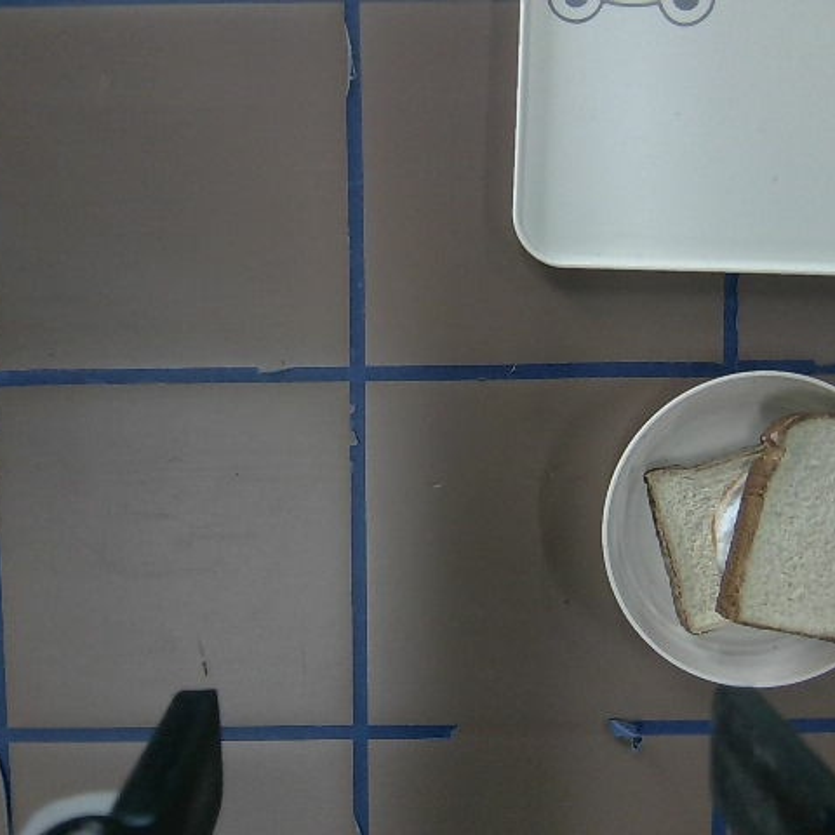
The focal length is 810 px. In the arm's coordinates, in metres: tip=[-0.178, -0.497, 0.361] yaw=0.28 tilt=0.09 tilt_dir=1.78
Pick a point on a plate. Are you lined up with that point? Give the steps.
Plate: pixel (722, 416)
Where the gripper would land: (416, 498)
Gap right in the image ≈ 0.195 m
Gap up in the image ≈ 0.050 m
Image right, in the arm's axes = (cos(yaw), sin(yaw)) = (cos(0.28), sin(0.28)) = (0.961, 0.276)
Image up, in the arm's axes = (-sin(yaw), cos(yaw)) = (-0.276, 0.961)
Move = gap right * image right + gap up * image up = 0.195 * (0.961, 0.276) + 0.050 * (-0.276, 0.961) = (0.174, 0.102) m
Target = tip + move = (-0.178, -0.497) + (0.174, 0.102) = (-0.004, -0.395) m
Distance to move = sqrt(0.174^2 + 0.102^2) = 0.202 m
Lined up (within 0.02 m)? 0.202 >= 0.02, so no
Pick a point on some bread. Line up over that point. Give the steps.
Bread: pixel (818, 521)
Where the gripper would land: (416, 498)
Gap right in the image ≈ 0.237 m
Gap up in the image ≈ -0.012 m
Image right, in the arm's axes = (cos(yaw), sin(yaw)) = (cos(0.28), sin(0.28)) = (0.961, 0.276)
Image up, in the arm's axes = (-sin(yaw), cos(yaw)) = (-0.276, 0.961)
Move = gap right * image right + gap up * image up = 0.237 * (0.961, 0.276) + (-0.012) * (-0.276, 0.961) = (0.231, 0.054) m
Target = tip + move = (-0.178, -0.497) + (0.231, 0.054) = (0.053, -0.443) m
Distance to move = sqrt(0.231^2 + 0.054^2) = 0.237 m
Already lined up (within 0.02 m)? 0.237 >= 0.02, so no
